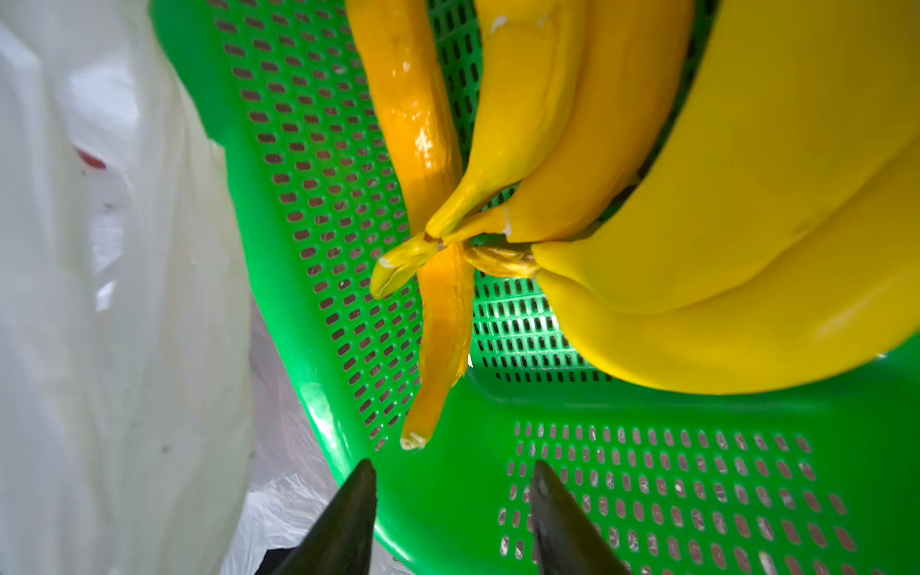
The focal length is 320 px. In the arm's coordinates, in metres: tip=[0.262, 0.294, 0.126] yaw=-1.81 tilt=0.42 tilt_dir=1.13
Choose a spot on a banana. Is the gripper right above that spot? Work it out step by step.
Banana: at (701, 210)
Where the gripper would land: (527, 312)
Offset right in the image ≈ 0.051 m
Offset up in the image ≈ 0.070 m
Image right, in the arm's axes = (cos(yaw), sin(yaw)) = (cos(-1.81), sin(-1.81)) = (-0.237, -0.972)
Image up, in the arm's axes = (-sin(yaw), cos(yaw)) = (0.972, -0.237)
Move = offset right × image right + offset up × image up = 0.051 × (-0.237, -0.972) + 0.070 × (0.972, -0.237) = (0.056, -0.066) m
Target = tip + move = (0.262, 0.294) + (0.056, -0.066) = (0.318, 0.228) m
Distance to move = √(0.056² + (-0.066)²) = 0.087 m
Lined up (within 0.02 m)? 0.087 ≥ 0.02, so no
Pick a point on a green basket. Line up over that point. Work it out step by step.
Green basket: at (771, 482)
Where the gripper would land: (527, 312)
Offset right in the image ≈ 0.113 m
Offset up in the image ≈ -0.038 m
Image right, in the arm's axes = (cos(yaw), sin(yaw)) = (cos(-1.81), sin(-1.81)) = (-0.237, -0.972)
Image up, in the arm's axes = (-sin(yaw), cos(yaw)) = (0.972, -0.237)
Move = offset right × image right + offset up × image up = 0.113 × (-0.237, -0.972) + (-0.038) × (0.972, -0.237) = (-0.064, -0.101) m
Target = tip + move = (0.262, 0.294) + (-0.064, -0.101) = (0.198, 0.193) m
Distance to move = √((-0.064)² + (-0.101)²) = 0.120 m
Lined up already (within 0.02 m)? 0.120 ≥ 0.02, so no
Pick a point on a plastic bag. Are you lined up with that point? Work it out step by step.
Plastic bag: at (292, 486)
Where the gripper would land: (527, 312)
Offset right in the image ≈ -0.246 m
Offset up in the image ≈ -0.257 m
Image right, in the arm's axes = (cos(yaw), sin(yaw)) = (cos(-1.81), sin(-1.81)) = (-0.237, -0.972)
Image up, in the arm's axes = (-sin(yaw), cos(yaw)) = (0.972, -0.237)
Move = offset right × image right + offset up × image up = -0.246 × (-0.237, -0.972) + (-0.257) × (0.972, -0.237) = (-0.192, 0.300) m
Target = tip + move = (0.262, 0.294) + (-0.192, 0.300) = (0.070, 0.594) m
Distance to move = √((-0.192)² + 0.300²) = 0.356 m
Lined up (within 0.02 m)? 0.356 ≥ 0.02, so no
